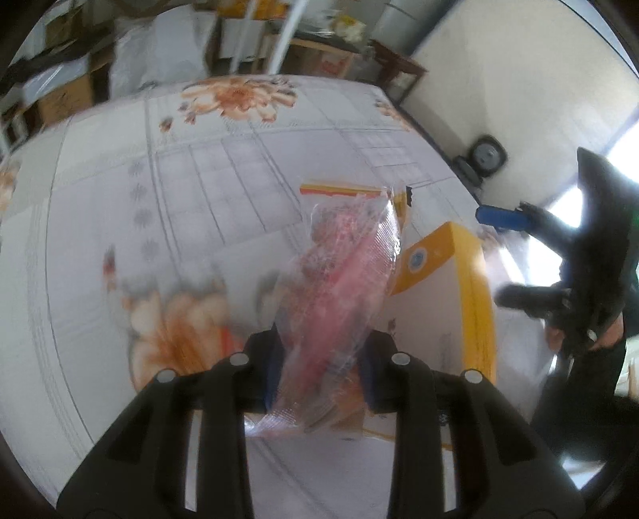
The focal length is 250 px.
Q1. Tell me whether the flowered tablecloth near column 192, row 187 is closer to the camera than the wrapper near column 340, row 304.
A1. no

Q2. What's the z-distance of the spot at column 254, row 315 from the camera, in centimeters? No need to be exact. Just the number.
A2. 13

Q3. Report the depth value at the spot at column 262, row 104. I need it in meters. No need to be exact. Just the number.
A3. 0.22

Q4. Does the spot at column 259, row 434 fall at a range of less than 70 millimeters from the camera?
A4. no

